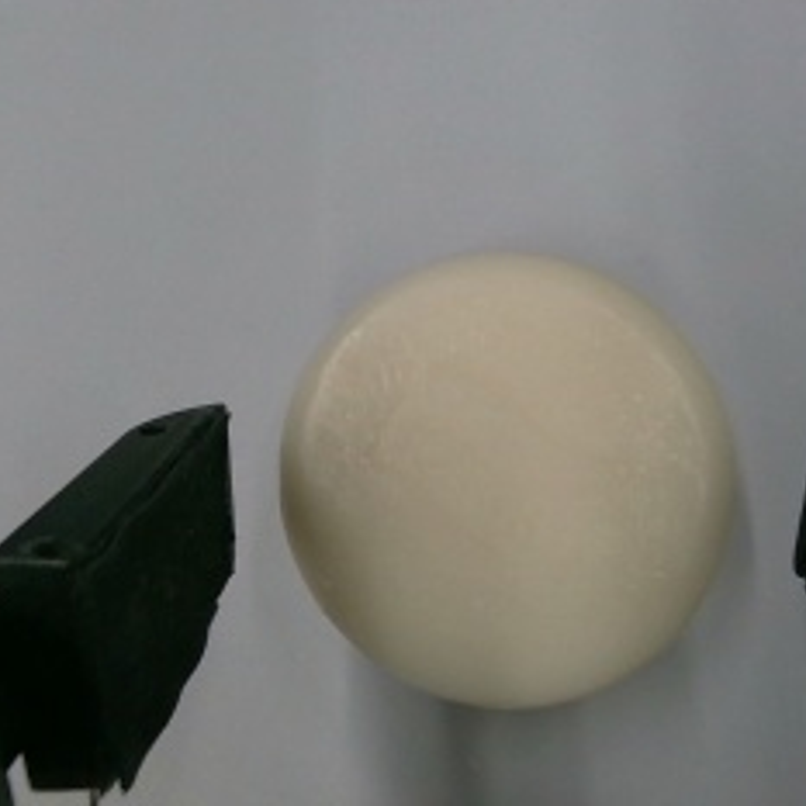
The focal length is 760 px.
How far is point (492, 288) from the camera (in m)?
0.104
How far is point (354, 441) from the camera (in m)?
0.102
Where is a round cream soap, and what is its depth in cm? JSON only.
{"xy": [506, 479], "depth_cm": 10.0}
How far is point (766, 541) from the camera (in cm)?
13.1
